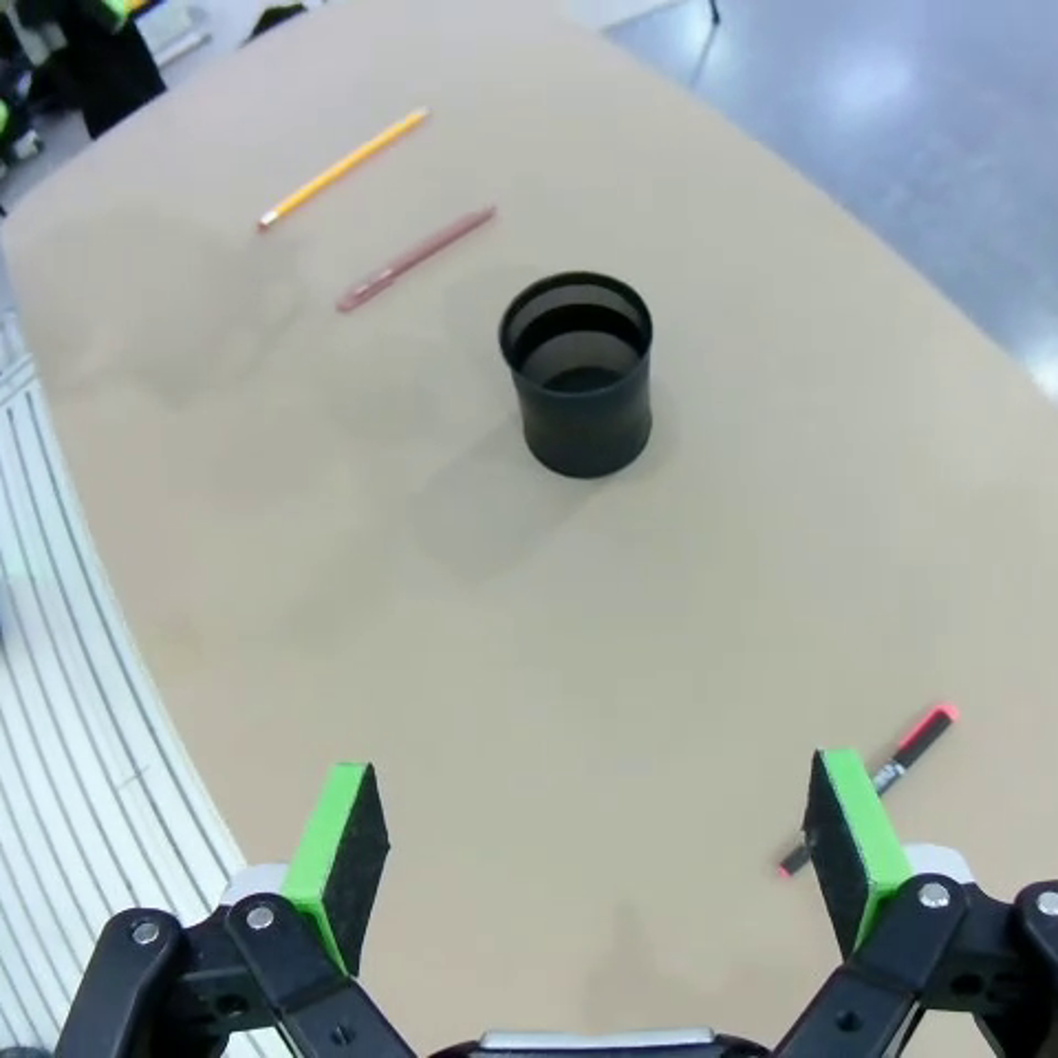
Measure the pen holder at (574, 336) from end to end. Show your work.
Actual span ≈ 12.3 cm
Endpoints: (576, 272), (576, 477)
Span in the image = 477 - 272 = 205 px
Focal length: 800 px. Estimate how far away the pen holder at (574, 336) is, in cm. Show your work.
Depth = focal length × actual span / span in the image = 800 × 12.3 / 205 = 48.0 cm
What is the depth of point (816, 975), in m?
0.382
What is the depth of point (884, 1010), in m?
0.076
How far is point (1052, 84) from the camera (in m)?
1.954
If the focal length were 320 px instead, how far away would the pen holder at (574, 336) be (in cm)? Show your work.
Depth = focal length × actual span / span in the image = 320 × 12.3 / 205 = 19.2 cm
